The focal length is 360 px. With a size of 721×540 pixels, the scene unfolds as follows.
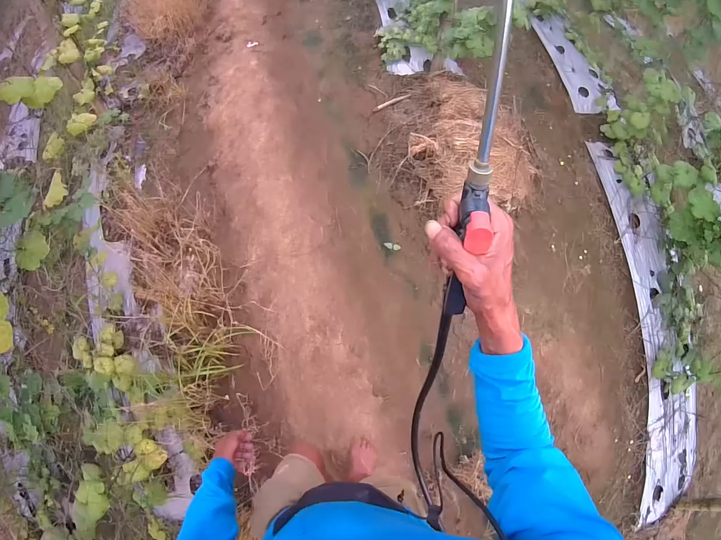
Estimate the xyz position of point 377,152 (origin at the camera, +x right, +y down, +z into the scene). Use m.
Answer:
(0.088, -0.639, 1.864)

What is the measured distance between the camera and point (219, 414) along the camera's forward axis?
140.9cm

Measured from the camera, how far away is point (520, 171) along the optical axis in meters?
1.58

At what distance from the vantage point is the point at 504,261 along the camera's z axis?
0.30 metres

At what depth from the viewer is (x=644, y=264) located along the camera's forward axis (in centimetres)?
163.6

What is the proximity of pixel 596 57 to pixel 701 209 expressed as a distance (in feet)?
5.98

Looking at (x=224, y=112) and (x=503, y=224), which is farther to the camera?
(x=224, y=112)

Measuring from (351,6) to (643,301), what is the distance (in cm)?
299.8

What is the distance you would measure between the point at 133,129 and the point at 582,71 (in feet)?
10.89

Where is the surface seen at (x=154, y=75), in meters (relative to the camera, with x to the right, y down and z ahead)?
(-1.465, -1.363, 1.936)

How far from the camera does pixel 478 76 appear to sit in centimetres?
210.6

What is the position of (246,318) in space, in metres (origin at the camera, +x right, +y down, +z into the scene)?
(-0.490, 0.209, 1.471)

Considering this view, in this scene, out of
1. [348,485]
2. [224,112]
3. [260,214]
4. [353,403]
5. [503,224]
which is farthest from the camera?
[224,112]

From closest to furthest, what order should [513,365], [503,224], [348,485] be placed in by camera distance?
[503,224], [513,365], [348,485]

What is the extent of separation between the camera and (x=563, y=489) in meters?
0.27

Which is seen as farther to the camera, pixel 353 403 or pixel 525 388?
pixel 353 403

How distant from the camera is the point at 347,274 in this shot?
1680 mm

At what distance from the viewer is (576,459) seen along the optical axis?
1.32 metres

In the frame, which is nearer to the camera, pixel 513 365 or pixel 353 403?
pixel 513 365

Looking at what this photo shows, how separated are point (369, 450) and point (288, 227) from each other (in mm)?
996

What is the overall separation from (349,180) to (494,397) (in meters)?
1.62

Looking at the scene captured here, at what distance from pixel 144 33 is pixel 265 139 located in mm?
2091

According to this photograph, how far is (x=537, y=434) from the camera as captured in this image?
346 millimetres
